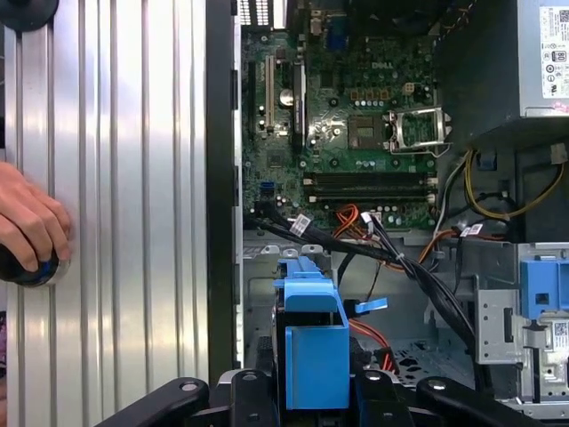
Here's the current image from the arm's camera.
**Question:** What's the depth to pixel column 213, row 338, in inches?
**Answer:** approximately 10.5 in

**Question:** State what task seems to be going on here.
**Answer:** Someone appears to be assembling, repairing or taking apart a desktop computer with the help of a gripper.

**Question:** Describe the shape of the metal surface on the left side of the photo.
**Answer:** It is a flat panel with long, straight, parallel ridges running along it.

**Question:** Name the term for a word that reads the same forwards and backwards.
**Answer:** A palindrome

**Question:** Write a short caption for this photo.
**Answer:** A gripper with blue fingertips hovers over an opened desktop computer while a hand rests nearby.

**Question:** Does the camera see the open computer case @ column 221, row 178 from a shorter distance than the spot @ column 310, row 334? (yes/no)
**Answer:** no

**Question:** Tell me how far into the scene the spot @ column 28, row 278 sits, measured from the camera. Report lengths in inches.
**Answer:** approximately 15.8 in

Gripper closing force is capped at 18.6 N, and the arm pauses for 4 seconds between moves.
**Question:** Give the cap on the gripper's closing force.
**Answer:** 18.6 N

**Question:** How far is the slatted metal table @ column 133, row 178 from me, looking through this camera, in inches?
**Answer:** approximately 17.5 in

